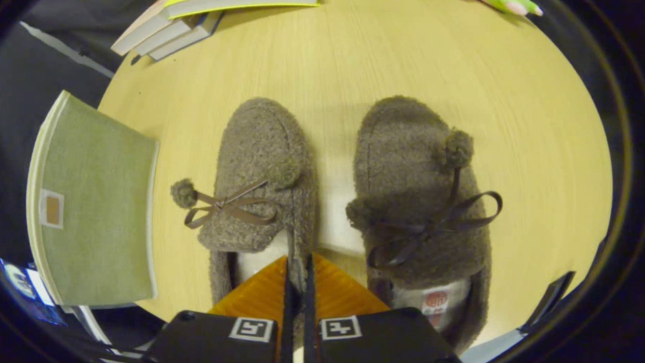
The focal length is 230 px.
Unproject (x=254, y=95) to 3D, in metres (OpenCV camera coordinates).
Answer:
(-0.079, -0.118, 0.244)

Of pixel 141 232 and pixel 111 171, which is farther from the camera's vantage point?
pixel 141 232

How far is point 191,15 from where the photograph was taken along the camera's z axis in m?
0.251

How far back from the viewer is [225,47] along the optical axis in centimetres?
28.9

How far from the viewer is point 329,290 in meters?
0.102

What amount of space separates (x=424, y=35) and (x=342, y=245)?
296 millimetres

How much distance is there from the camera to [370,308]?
8.4 cm

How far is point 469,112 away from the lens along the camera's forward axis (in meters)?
0.179

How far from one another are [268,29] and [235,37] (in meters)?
0.066

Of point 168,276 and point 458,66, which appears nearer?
point 458,66

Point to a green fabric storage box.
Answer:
(92,212)

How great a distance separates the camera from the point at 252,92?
0.809 feet

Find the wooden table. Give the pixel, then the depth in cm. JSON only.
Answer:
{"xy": [401, 53], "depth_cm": 21.0}

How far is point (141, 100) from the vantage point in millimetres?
323

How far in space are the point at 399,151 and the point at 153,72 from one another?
52.5cm

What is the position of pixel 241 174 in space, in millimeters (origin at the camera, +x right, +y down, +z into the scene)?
(-54, -5, 145)

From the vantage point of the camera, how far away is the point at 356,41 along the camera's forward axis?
229mm

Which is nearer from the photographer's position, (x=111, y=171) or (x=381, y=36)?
(x=111, y=171)

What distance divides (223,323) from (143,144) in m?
0.296
